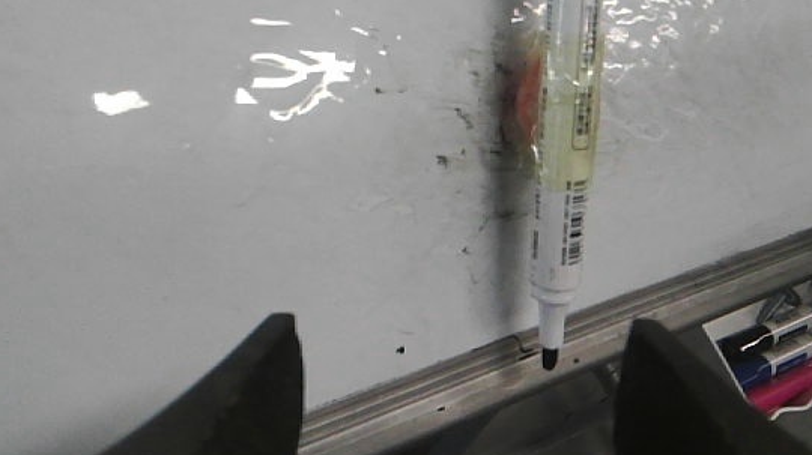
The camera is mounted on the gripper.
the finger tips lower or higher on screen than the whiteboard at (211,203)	Lower
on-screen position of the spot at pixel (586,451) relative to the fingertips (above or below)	Below
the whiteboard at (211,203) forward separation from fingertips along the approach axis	3 inches
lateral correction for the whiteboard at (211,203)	Left
